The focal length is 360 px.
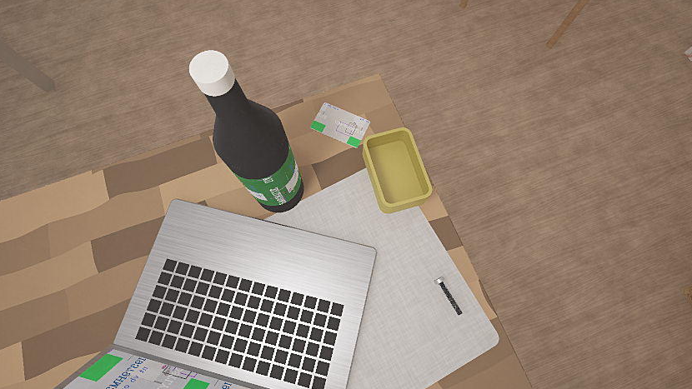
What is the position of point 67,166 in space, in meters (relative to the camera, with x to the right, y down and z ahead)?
(-1.003, -0.102, 1.297)

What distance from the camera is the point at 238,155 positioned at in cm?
36.2

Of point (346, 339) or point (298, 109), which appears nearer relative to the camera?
point (346, 339)

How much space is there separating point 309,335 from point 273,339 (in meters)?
0.049

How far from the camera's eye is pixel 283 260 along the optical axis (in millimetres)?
519

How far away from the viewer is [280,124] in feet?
1.264

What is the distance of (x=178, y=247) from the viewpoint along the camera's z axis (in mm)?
525

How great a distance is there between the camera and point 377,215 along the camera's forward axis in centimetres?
55.1

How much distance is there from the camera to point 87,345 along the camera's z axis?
500 mm

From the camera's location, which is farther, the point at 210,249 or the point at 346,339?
the point at 210,249

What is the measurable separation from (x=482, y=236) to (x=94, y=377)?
1.090 m

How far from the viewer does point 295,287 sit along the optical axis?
0.508 m

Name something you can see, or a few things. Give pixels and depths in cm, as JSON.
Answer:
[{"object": "tray", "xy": [396, 170], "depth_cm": 56.9}, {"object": "card", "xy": [340, 125], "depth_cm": 59.7}, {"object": "bottle", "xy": [248, 136], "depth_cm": 34.7}, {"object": "laptop", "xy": [233, 316], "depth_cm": 49.6}]

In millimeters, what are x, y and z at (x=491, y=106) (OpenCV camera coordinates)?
(545, -332, 1360)

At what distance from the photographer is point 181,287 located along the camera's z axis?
50.9 cm

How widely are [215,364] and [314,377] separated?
0.133 m

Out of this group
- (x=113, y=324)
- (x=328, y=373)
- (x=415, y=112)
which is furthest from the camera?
(x=415, y=112)

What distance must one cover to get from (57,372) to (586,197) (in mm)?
1456
